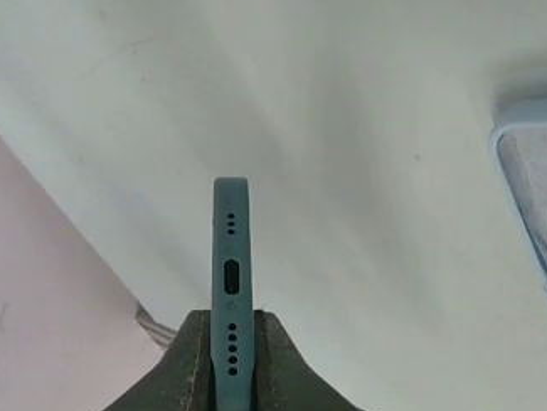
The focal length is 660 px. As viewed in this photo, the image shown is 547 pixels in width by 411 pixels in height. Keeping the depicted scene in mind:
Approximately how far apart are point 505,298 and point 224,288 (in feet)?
0.588

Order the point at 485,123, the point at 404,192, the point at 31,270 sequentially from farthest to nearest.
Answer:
the point at 31,270, the point at 404,192, the point at 485,123

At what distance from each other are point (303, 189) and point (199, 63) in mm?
76

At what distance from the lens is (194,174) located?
0.393m

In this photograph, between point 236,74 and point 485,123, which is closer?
point 485,123

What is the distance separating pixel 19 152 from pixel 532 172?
0.544 m

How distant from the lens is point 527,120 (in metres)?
0.198

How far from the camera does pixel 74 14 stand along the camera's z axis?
0.354 metres

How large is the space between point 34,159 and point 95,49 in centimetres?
29.2

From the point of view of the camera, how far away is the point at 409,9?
20.2 cm

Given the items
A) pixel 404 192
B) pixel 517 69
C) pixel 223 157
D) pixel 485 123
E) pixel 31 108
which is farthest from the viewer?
pixel 31 108

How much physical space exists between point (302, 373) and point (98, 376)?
740 mm

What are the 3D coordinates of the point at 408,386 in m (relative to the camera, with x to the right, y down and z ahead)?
(0.082, 0.110, 0.398)

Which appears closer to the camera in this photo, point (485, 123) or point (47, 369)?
point (485, 123)

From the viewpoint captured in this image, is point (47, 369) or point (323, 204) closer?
point (323, 204)

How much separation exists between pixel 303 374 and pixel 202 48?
21.8 cm

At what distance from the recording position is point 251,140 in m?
0.320

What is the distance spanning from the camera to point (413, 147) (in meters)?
0.244

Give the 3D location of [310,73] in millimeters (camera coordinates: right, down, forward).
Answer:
(14, -50, 255)

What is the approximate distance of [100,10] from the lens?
332mm

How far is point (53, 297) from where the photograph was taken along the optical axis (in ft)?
2.433

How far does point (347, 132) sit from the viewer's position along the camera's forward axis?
0.264 meters

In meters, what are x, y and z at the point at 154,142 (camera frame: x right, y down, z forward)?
(-0.073, -0.038, 0.400)
